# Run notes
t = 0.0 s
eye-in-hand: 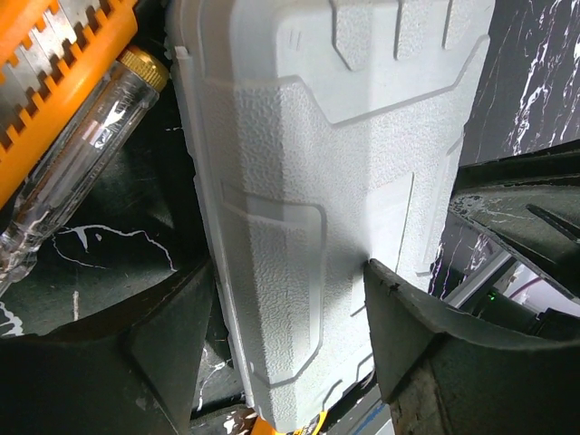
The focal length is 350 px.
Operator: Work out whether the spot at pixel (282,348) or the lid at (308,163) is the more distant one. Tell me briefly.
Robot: The spot at pixel (282,348), by depth.
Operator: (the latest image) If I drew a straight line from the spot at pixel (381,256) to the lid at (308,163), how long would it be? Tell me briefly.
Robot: About 0.071 m, straight-line.
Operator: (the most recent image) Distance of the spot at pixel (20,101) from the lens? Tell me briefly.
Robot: Around 0.083 m.
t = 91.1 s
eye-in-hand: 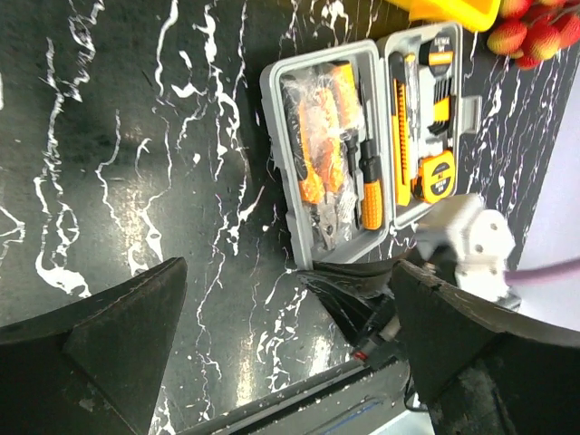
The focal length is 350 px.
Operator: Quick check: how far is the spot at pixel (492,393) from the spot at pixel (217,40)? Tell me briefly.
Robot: They're about 0.257 m apart.
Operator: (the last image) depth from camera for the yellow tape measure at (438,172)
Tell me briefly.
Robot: Approximately 0.410 m.
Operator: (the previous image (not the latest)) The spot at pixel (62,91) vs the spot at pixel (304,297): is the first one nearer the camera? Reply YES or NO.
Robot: YES
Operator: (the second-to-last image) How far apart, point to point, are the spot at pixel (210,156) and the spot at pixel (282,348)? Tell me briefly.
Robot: About 0.079 m, straight-line.
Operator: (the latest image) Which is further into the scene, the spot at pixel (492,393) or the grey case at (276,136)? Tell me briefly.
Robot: The grey case at (276,136) lies farther out.
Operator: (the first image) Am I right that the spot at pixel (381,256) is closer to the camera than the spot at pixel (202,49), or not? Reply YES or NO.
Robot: NO
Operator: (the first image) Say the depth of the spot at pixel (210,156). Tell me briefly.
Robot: The camera is 0.103 m from the spot at pixel (210,156).
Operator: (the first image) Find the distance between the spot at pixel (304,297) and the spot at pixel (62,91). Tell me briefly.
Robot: Best guess: 0.095 m.
